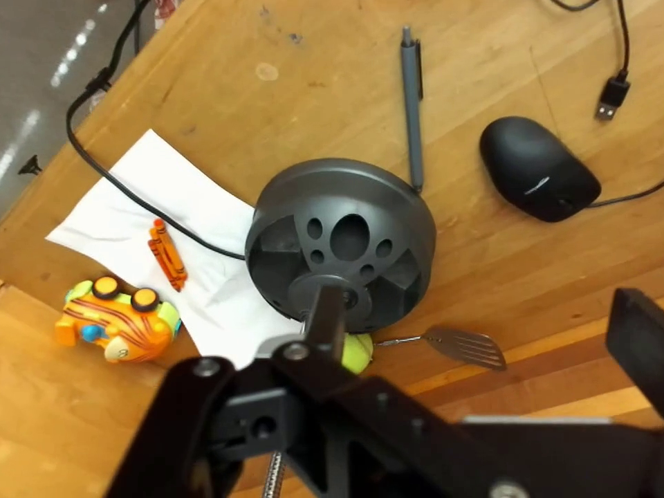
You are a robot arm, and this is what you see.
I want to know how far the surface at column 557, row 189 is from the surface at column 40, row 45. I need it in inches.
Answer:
Approximately 52.8 in.
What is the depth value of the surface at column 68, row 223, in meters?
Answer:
Approximately 0.537 m.
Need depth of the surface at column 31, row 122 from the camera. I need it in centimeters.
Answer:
Approximately 146.7 cm.
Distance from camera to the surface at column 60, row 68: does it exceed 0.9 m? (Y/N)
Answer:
Y.
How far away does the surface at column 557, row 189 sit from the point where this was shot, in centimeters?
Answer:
Approximately 37.8 cm.
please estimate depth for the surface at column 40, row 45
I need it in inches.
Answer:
Approximately 51.1 in.
